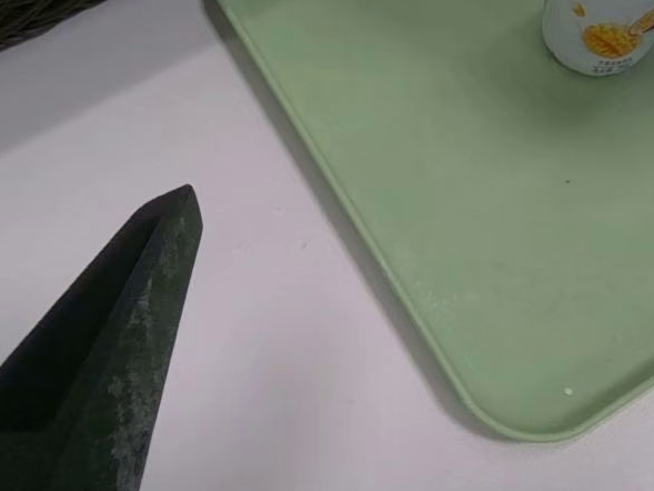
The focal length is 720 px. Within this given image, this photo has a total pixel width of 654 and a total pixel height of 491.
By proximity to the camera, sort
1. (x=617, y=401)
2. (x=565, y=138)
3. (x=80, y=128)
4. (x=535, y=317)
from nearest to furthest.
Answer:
(x=617, y=401) < (x=535, y=317) < (x=565, y=138) < (x=80, y=128)

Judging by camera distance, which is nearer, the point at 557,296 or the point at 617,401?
the point at 617,401

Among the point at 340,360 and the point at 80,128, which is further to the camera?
the point at 80,128

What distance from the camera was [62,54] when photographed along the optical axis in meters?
0.343

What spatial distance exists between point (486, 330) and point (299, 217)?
0.091 metres

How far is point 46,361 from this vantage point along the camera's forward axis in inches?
3.33

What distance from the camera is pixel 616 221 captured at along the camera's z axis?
0.288 meters

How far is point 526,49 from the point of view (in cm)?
31.7

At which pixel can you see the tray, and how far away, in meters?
(476, 166), 0.303 meters

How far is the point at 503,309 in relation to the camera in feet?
0.928

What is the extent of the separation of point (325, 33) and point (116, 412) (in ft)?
0.885

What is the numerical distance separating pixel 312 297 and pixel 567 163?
4.82 inches

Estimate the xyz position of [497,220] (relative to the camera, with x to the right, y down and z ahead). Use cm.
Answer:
(7.2, -1.0, 29.4)

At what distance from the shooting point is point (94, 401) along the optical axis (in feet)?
0.267

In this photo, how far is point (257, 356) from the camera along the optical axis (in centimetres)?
29.0

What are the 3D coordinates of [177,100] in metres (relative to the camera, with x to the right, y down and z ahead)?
(-0.066, -0.065, 0.329)

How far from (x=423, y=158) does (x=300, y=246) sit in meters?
0.065

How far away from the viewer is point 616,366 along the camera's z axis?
27.1 cm
